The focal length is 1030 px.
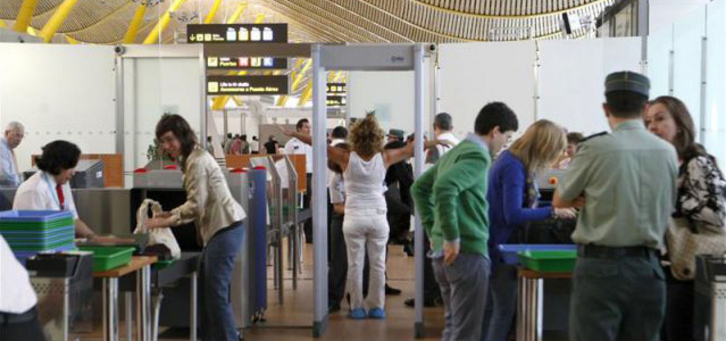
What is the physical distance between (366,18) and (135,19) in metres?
8.47

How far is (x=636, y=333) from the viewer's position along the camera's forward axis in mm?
3600

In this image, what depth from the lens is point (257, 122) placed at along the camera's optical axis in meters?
31.8

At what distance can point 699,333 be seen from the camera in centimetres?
436

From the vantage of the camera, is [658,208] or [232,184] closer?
[658,208]

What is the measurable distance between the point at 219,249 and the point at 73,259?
153 centimetres

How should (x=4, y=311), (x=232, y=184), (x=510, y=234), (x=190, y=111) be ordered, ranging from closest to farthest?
(x=4, y=311) < (x=510, y=234) < (x=232, y=184) < (x=190, y=111)

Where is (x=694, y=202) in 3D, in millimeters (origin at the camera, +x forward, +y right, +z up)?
(4367, 1409, -134)

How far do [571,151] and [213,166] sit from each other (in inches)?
145

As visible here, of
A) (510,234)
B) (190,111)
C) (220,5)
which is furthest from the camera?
(220,5)

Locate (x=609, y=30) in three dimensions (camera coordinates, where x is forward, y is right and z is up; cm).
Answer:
(1380, 332, 188)

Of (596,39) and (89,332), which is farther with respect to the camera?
(596,39)

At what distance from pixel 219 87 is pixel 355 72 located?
198 inches

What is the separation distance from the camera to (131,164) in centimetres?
1143

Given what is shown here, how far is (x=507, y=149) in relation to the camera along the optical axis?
5.23 metres

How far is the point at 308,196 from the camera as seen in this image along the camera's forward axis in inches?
501

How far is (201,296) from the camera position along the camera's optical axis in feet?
20.7

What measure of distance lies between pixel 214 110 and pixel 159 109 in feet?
83.7

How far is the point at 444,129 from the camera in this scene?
844 cm

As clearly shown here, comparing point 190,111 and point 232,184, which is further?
point 190,111

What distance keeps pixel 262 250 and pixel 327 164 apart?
0.93 metres

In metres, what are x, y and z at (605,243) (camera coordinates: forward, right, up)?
(3.55, 0.84, -0.25)

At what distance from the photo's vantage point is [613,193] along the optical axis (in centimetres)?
356
